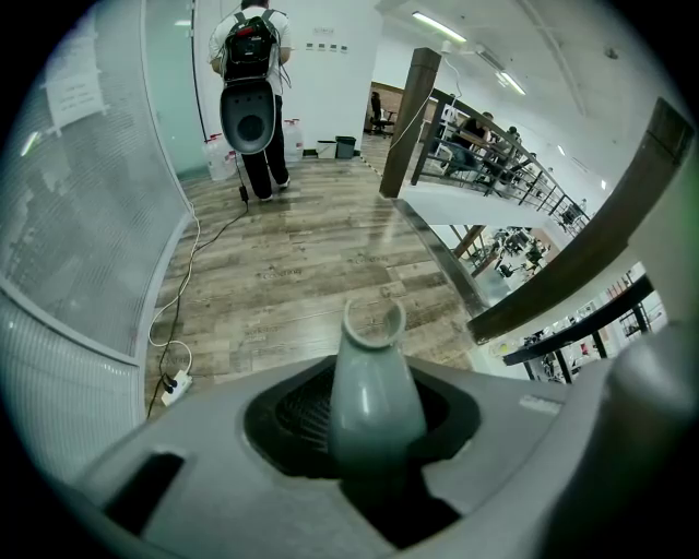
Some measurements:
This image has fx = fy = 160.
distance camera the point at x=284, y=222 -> It's about 1.203 metres away.
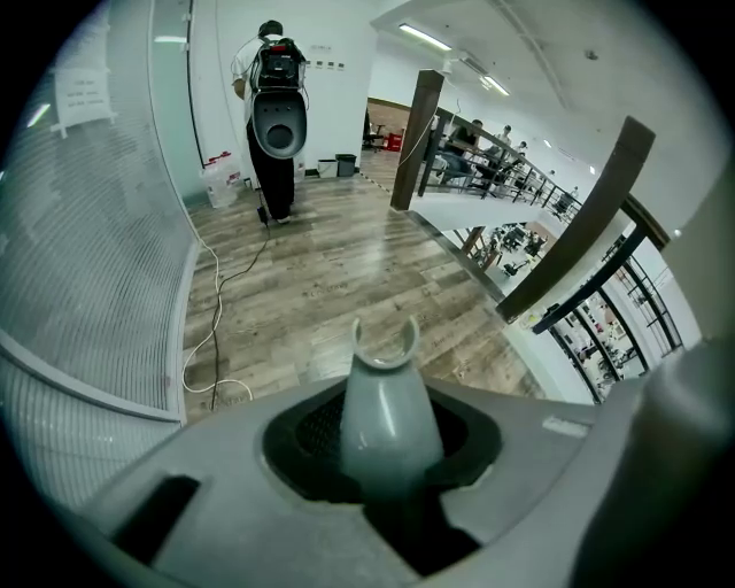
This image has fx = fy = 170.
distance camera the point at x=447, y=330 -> It's about 0.958 metres away.
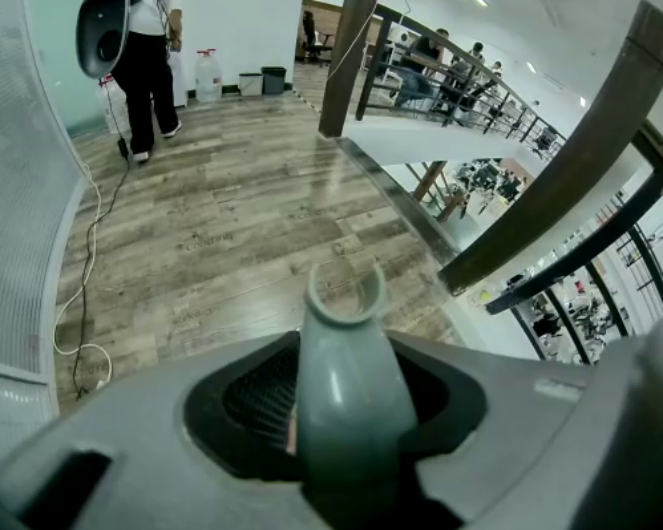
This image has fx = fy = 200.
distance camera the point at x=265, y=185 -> It's about 1.090 metres away.
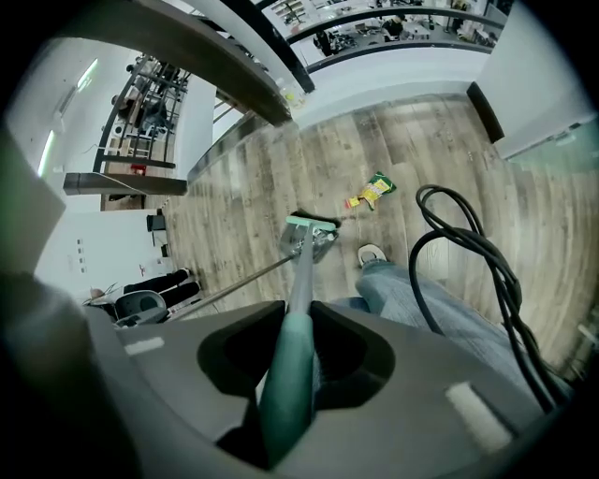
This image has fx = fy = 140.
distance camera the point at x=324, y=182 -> It's about 0.716 metres away.
